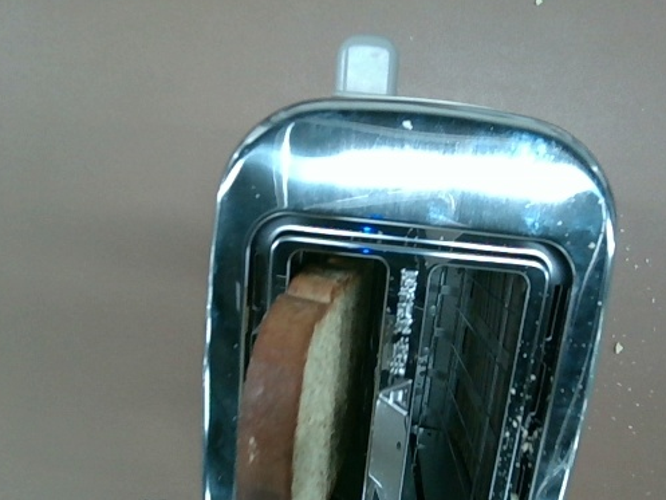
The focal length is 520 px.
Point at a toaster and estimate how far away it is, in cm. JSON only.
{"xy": [479, 209], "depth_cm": 18.0}
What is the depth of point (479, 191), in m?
0.18
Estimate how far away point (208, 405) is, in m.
0.20
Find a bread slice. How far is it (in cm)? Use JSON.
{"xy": [300, 376], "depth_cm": 15.8}
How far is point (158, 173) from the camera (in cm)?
35.8
